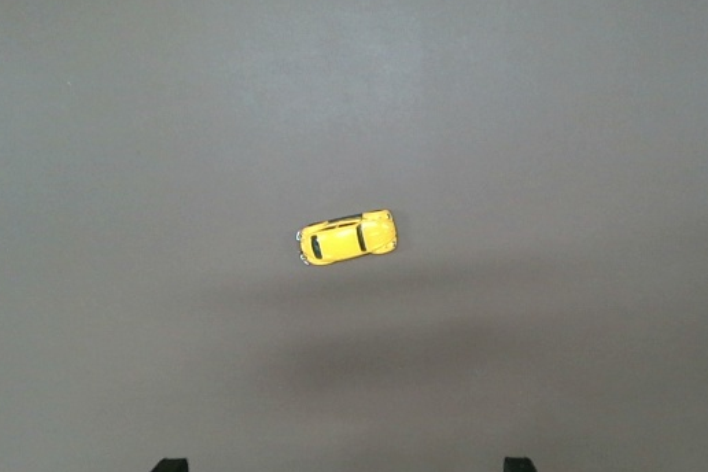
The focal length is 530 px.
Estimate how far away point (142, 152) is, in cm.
58.2
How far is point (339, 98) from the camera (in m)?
0.570
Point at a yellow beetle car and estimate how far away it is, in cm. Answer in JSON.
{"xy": [357, 235], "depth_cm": 57.1}
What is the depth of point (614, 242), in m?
0.603
